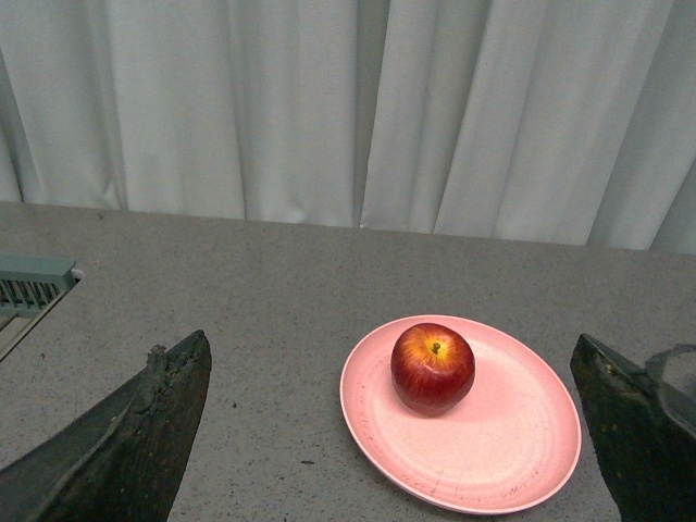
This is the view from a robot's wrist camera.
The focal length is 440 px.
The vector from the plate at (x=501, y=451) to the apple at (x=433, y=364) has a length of 10.3 centimetres.
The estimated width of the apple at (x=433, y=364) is 7.9 centimetres.
